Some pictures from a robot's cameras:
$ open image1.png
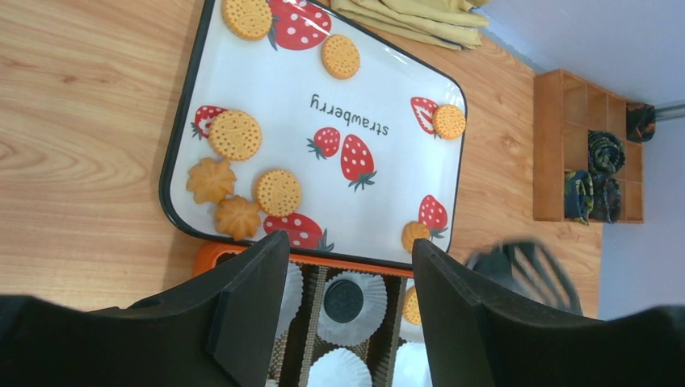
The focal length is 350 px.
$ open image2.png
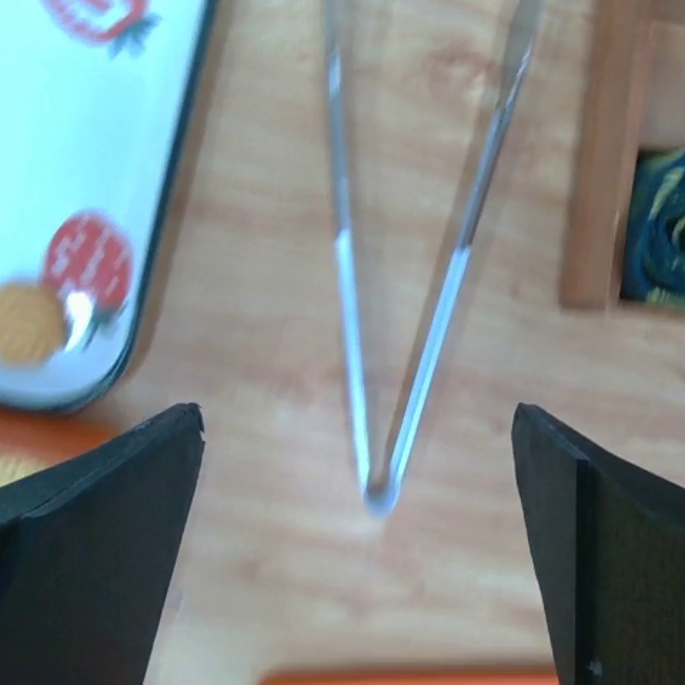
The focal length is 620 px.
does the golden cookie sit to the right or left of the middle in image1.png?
left
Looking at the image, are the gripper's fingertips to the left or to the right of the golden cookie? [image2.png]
right
